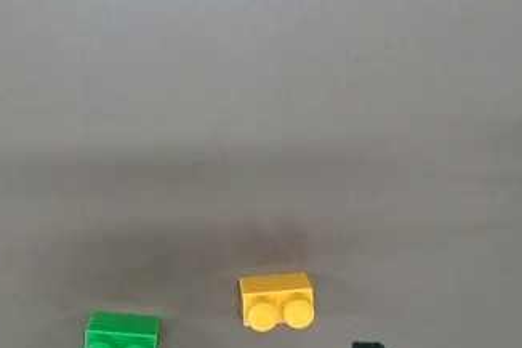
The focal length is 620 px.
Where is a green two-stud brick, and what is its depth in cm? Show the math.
Position in the image: (125, 339)
Endpoints: (84, 339), (158, 346)
Apparent size = √((158 − 84)² + (346 − 339)²) = 74 px
Physical size ≈ 6.4 cm
Depth = focal length × physical size ÷ apparent size = 620 × 6.4 ÷ 74 = 53.6 cm
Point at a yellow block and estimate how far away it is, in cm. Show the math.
Position in the image: (274, 299)
Endpoints: (243, 305), (313, 299)
Apparent size = √((313 − 243)² + (305 − 299)²) = 70 px
Physical size ≈ 6.2 cm
Depth = focal length × physical size ÷ apparent size = 620 × 6.2 ÷ 70 = 54.9 cm
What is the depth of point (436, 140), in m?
0.564
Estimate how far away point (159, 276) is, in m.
0.577
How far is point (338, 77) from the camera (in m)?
0.552
